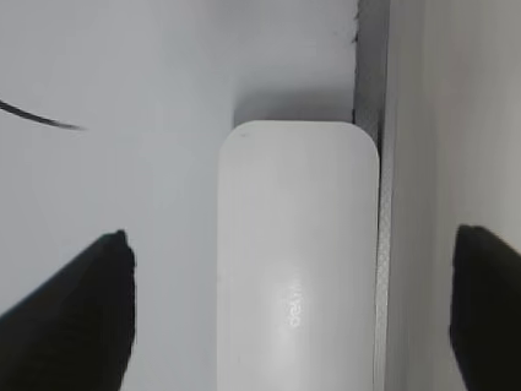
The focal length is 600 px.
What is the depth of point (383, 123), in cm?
25.8
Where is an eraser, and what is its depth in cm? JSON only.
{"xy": [298, 289], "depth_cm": 24.3}
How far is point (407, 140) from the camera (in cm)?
26.2
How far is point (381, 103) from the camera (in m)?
0.256
